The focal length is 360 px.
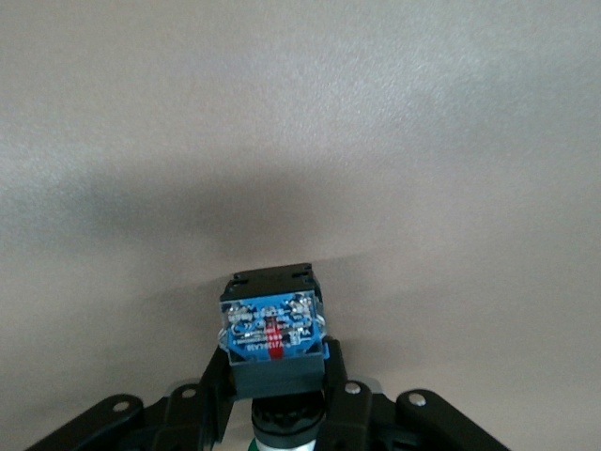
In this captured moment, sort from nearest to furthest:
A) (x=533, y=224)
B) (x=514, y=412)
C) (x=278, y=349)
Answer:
(x=278, y=349) → (x=533, y=224) → (x=514, y=412)

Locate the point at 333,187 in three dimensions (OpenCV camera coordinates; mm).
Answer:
(12, -16, 143)

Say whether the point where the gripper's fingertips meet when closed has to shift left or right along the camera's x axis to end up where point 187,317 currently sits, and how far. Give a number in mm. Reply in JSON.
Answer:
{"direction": "left", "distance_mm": 38}

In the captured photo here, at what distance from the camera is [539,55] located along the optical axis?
136mm

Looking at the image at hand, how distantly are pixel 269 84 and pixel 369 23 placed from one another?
0.138ft

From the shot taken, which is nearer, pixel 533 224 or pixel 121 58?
pixel 121 58

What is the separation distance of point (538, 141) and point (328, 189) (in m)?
0.09

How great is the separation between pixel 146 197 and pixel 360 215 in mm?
85

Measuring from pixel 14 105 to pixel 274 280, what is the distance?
115mm

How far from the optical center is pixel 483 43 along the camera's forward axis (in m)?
0.13

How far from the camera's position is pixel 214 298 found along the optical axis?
151mm

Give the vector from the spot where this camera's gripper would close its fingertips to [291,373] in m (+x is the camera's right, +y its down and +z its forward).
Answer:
(0.007, -0.008, -0.036)

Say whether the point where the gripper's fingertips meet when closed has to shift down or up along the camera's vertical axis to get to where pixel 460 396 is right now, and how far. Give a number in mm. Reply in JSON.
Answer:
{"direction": "down", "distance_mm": 19}

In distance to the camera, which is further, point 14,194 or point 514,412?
point 514,412

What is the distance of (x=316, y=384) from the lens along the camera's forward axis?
129 millimetres

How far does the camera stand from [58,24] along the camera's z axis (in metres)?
0.13

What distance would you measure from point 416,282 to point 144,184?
0.12 metres

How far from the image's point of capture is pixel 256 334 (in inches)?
5.05

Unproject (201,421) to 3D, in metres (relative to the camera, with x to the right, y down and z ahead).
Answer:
(-0.027, 0.052, 0.096)

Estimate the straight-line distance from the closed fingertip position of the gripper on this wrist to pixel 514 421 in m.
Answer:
0.12

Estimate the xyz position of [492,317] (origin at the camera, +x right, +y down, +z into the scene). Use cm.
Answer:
(8.4, 4.0, 15.9)

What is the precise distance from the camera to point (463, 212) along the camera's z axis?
5.82 inches

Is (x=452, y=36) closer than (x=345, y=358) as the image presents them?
Yes

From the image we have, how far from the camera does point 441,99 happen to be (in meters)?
0.14

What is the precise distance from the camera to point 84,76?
0.13 m

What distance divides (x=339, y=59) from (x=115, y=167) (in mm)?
94

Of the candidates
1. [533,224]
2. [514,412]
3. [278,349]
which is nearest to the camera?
[278,349]
